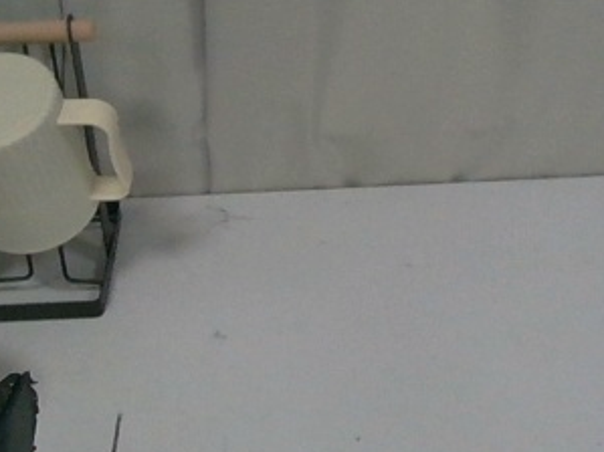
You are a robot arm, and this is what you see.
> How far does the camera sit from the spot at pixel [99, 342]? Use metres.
~0.493 m
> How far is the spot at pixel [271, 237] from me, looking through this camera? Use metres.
~0.591 m
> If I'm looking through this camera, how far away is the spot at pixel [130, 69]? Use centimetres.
~55.4 cm
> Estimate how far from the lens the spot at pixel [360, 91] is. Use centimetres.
~58.4 cm
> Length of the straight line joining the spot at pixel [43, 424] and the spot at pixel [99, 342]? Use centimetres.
~6.9 cm
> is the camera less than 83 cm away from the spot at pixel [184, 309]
Yes
